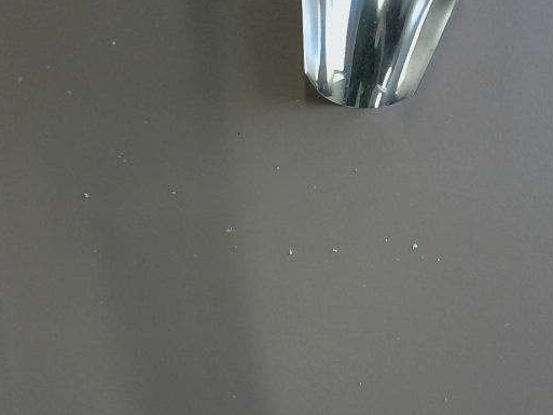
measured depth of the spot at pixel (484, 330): 33.2 cm
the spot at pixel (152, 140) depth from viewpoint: 32.5 cm
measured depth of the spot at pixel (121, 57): 31.9 cm
